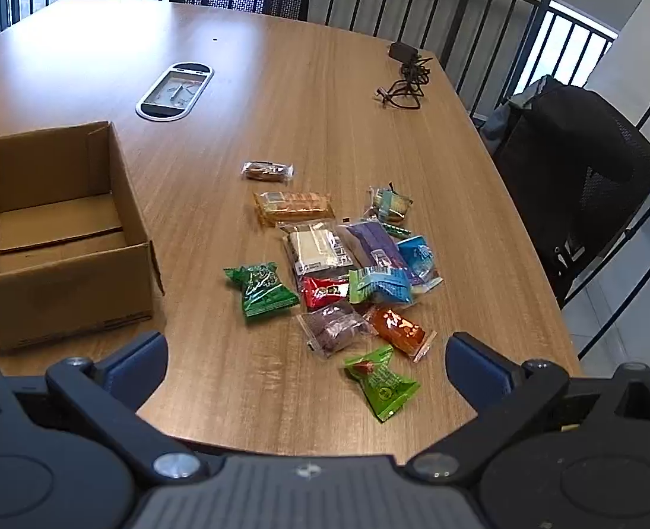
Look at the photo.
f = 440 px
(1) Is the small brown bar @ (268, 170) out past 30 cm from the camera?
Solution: yes
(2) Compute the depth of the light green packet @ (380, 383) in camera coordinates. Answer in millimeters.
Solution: 377 mm
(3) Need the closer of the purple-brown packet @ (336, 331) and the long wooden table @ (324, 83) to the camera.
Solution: the purple-brown packet
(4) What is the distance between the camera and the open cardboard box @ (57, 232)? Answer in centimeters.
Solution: 42.2 cm
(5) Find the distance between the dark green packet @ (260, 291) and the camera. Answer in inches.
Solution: 16.4 in
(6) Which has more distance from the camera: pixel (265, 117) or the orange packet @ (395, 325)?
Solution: pixel (265, 117)
